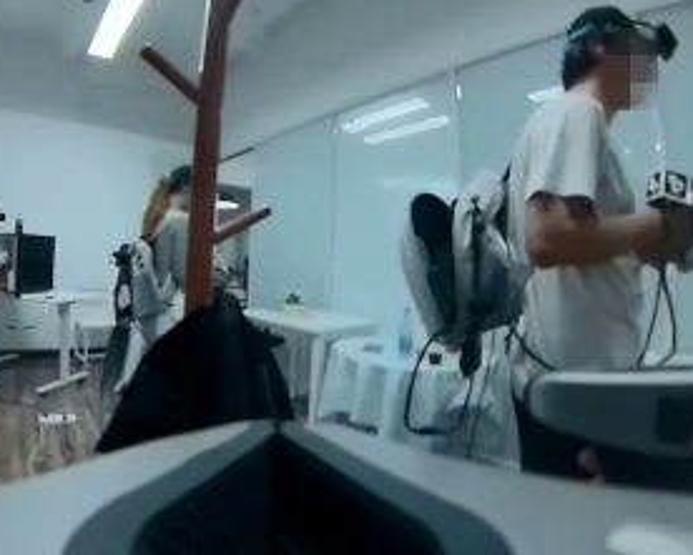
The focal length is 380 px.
**I'd like to know which is nearer the camera: the surface at (94, 91) or the surface at (370, 393). Use a full sentence.**
Between the surface at (94, 91) and the surface at (370, 393), the one closer to the camera is the surface at (370, 393).

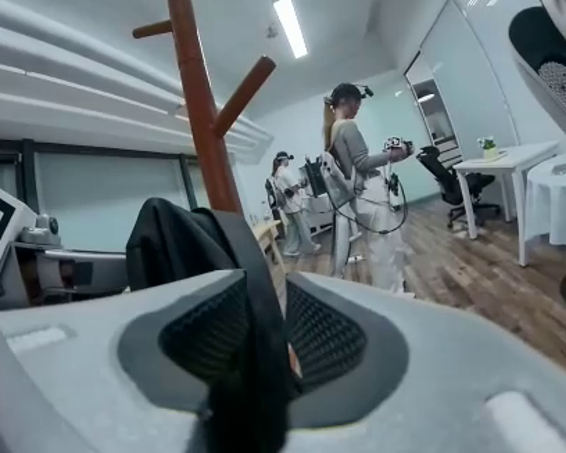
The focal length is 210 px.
**I'd like to know which is nearer the camera: the rack at (207, 85) or the surface at (113, 126). Use a full sentence.**
Between the rack at (207, 85) and the surface at (113, 126), the one closer to the camera is the rack at (207, 85).

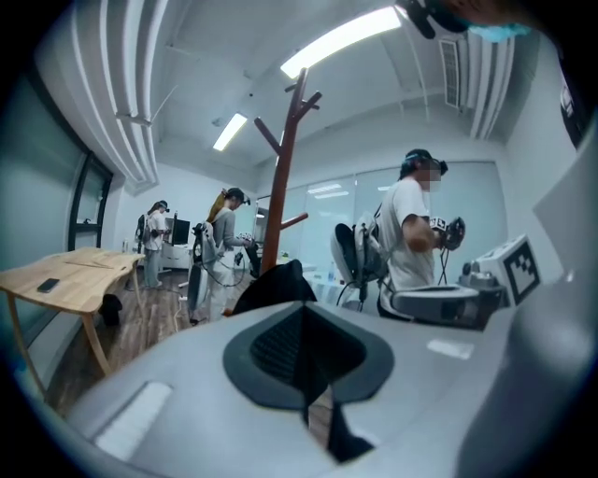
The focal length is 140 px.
**I'd like to know which is nearer the camera: the rack at (285, 160) or the garment at (276, 285). Use a full sentence.**
Between the rack at (285, 160) and the garment at (276, 285), the one closer to the camera is the garment.

